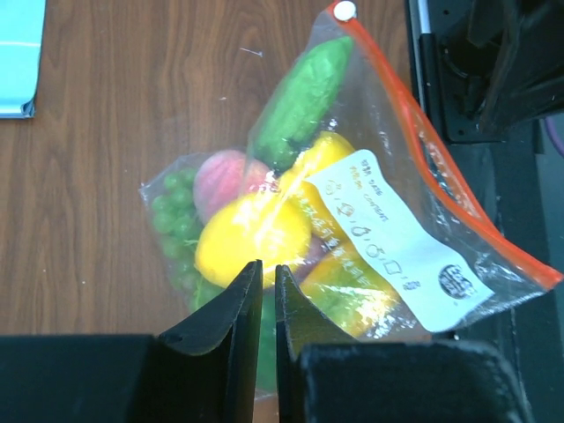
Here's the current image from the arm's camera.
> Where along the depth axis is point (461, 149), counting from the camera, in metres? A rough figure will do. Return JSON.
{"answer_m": 0.37}
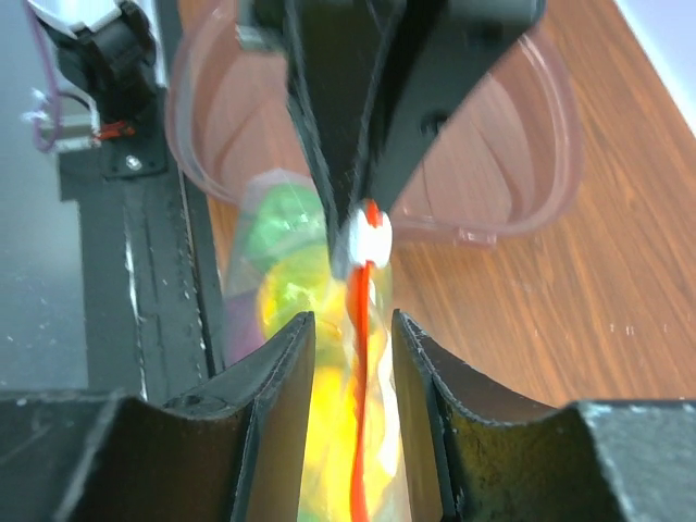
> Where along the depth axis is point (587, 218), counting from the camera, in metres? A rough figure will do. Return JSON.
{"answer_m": 0.55}
